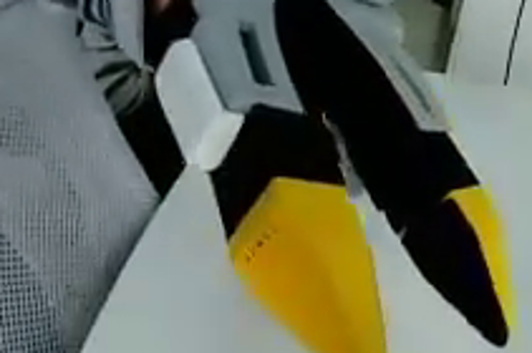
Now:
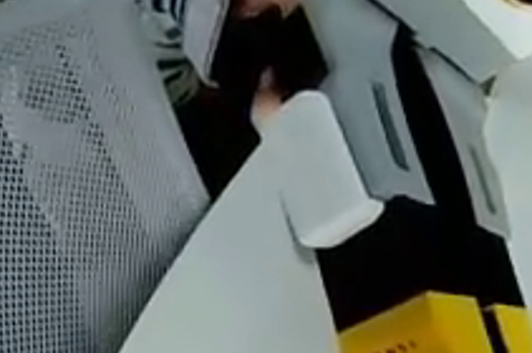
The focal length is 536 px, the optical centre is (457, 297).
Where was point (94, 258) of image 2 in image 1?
[55, 265]
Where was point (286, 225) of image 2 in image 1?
hidden
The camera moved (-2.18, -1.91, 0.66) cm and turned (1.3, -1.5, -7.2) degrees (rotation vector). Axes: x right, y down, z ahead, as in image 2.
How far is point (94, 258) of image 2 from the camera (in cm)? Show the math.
Match in image 1: (55, 265)
Lens distortion: too large to triangulate
Estimated depth ≈ 22.3 cm
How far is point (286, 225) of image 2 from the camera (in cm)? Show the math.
Match in image 1: hidden, so can't triangulate
Estimated depth ≈ 30.4 cm
